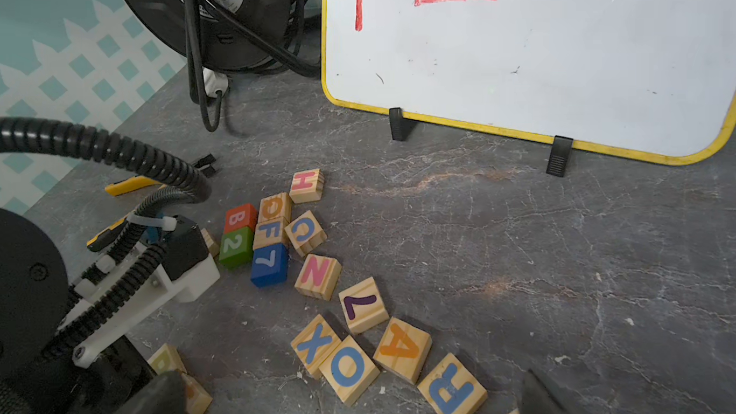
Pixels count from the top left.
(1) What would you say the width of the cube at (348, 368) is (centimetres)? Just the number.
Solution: 3.0
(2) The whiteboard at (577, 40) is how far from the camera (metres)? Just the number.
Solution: 0.271
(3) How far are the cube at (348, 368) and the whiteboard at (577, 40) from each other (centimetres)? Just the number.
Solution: 28.0
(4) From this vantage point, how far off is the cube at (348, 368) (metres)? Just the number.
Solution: 0.248
